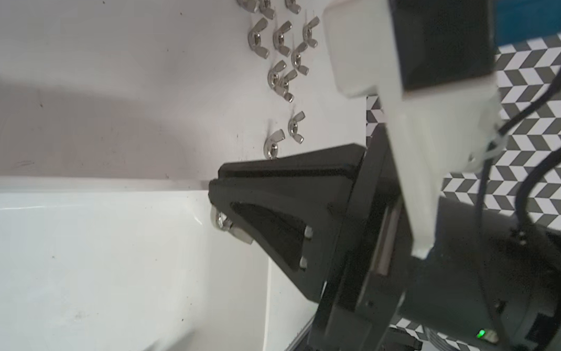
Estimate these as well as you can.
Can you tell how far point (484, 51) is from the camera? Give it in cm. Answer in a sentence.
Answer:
The depth at point (484, 51) is 11.0 centimetres.
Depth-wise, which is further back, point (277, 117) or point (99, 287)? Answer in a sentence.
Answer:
For point (277, 117) versus point (99, 287), the deeper object is point (277, 117).
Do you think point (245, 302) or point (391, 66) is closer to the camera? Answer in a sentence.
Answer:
Comparing point (245, 302) and point (391, 66), the smaller distance from the camera belongs to point (391, 66).
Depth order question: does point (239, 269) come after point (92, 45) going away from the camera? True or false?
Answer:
True.
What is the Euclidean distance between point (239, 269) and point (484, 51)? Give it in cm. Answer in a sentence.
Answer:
The vector from point (239, 269) to point (484, 51) has a length of 22.1 centimetres.
